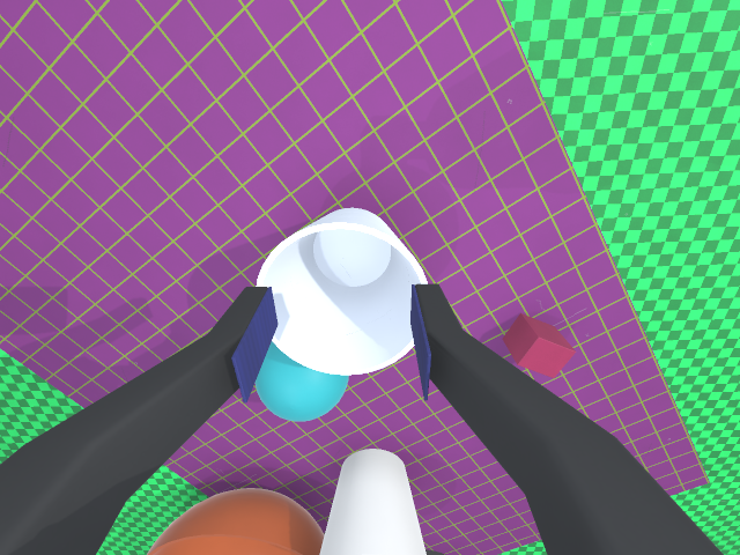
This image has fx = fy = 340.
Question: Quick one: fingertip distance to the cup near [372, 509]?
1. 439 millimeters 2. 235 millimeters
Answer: 2

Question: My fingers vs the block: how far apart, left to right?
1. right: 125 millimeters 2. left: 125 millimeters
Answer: 1

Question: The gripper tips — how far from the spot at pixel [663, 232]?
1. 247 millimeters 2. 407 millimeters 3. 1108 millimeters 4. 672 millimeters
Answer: 1

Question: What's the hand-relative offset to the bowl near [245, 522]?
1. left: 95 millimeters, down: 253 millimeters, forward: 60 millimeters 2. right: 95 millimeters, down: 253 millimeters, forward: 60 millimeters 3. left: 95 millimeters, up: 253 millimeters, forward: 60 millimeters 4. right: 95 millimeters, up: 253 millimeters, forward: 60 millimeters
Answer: 1

